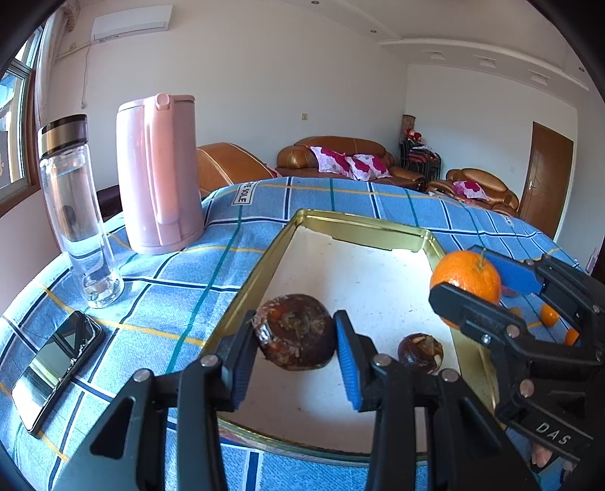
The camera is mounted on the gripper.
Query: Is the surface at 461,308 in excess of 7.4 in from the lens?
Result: No.
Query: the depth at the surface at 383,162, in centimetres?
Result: Its depth is about 308.5 cm.
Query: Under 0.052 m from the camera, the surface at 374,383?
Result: No.
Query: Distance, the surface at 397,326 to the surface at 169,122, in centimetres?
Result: About 30.7 cm, straight-line.
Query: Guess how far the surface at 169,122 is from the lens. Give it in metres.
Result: Somewhere near 0.183 m.
